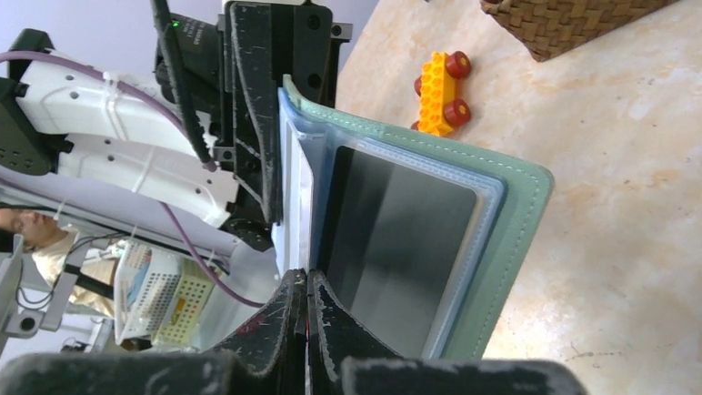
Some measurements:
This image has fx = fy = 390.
Laterally, the green cover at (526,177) lies away from the gripper tips by 64 millimeters to the right.
